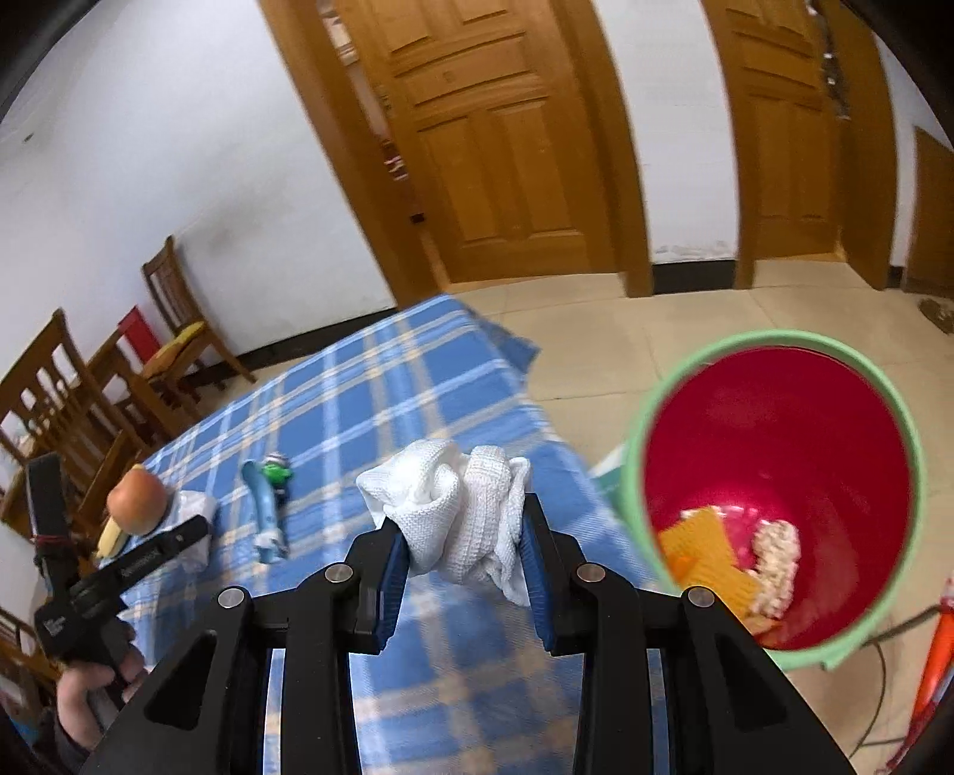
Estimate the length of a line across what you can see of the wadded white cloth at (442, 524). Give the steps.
Real span ≈ 4.2 cm
Opposite edges: (442, 576), (443, 440)
Apparent span = √((443 - 442)² + (576 - 440)²) = 136 px
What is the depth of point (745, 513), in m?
0.338
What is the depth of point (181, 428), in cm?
113.1
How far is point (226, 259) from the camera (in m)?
1.304
